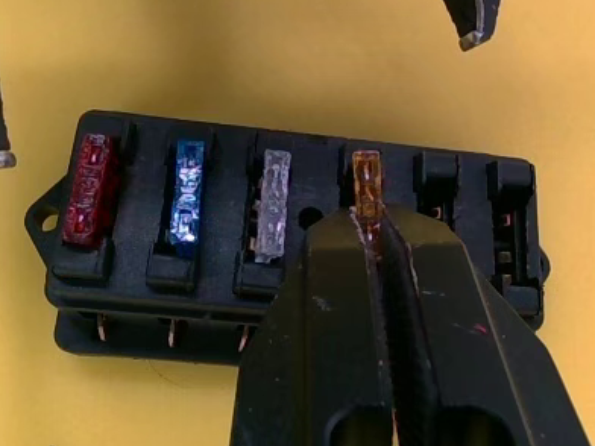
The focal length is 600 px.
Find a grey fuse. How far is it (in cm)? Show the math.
Pixel: (273, 214)
Edges: (269, 262), (276, 151)
Size in the image = √((276 - 269)² + (262 - 151)²) = 111 px
Physical size ≈ 2.1 cm
Depth = focal length · physical size / size in the image = 600 · 2.1 / 111 = 11.4 cm
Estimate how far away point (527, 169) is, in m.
0.12
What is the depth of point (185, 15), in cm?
14.7
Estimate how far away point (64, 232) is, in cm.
10.5
